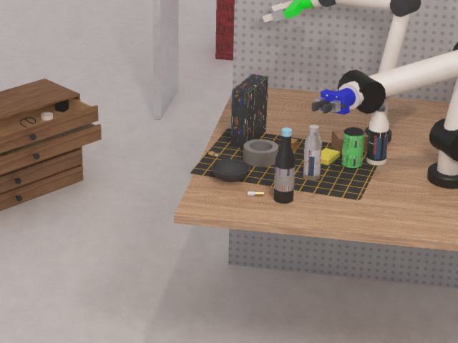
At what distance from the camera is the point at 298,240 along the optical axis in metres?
4.57

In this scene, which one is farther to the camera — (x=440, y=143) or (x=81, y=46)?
(x=81, y=46)

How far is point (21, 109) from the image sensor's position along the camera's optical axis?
4.99 metres

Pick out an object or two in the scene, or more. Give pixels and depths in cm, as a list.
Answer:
- can [353,148]: 363.4 cm
- sponge [329,156]: 369.0 cm

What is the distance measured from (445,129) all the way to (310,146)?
41.9cm

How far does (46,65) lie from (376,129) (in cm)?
352.9

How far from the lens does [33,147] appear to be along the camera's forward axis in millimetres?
4868

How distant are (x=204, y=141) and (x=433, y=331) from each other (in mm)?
1935

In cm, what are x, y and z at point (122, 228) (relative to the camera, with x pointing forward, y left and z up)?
(494.0, 46.2, -24.7)

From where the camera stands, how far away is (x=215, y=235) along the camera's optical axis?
4899mm

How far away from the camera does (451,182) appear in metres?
3.54

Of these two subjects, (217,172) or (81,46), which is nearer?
(217,172)

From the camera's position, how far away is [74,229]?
16.139 feet

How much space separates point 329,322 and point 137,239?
3.247ft

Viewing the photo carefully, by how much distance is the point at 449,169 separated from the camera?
3552 millimetres

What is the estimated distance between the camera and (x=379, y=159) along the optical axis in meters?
3.69

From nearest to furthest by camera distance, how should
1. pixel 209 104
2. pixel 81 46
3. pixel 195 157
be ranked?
1. pixel 195 157
2. pixel 209 104
3. pixel 81 46

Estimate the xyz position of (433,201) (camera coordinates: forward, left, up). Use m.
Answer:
(3.471, -0.624, -0.091)
